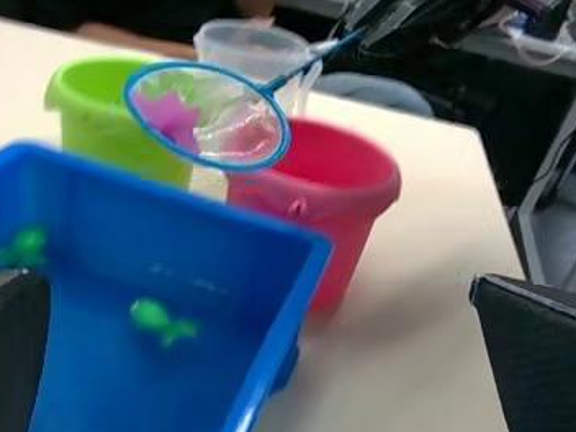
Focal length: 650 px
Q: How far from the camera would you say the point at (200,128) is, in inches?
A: Around 14.7 inches.
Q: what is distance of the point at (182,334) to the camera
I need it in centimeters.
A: Around 34.6 centimeters.
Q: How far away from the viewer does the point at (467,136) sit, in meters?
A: Around 0.716 meters.
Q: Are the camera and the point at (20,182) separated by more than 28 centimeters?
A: Yes.
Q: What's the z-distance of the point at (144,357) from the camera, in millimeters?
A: Around 330 millimeters.
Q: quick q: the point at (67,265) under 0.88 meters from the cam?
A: Yes.
